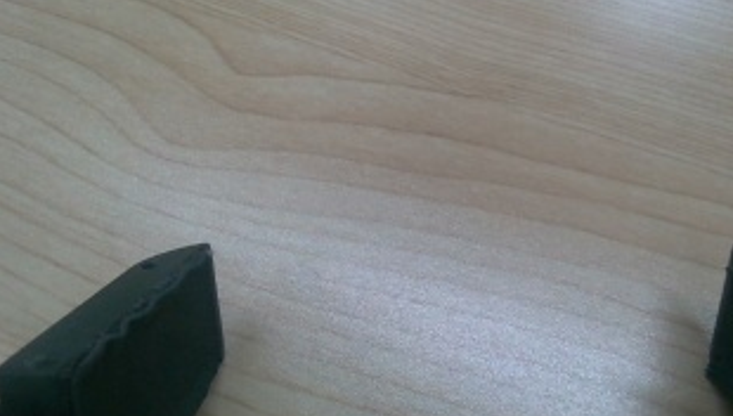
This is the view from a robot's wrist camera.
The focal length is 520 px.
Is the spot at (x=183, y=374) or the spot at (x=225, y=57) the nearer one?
The spot at (x=183, y=374) is nearer.
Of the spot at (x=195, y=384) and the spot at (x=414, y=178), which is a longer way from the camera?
The spot at (x=414, y=178) is deeper.
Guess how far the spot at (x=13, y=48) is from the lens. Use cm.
Somewhere near 14.7 centimetres.
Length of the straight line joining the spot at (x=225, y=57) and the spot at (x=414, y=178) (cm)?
Looks like 6.1 centimetres.
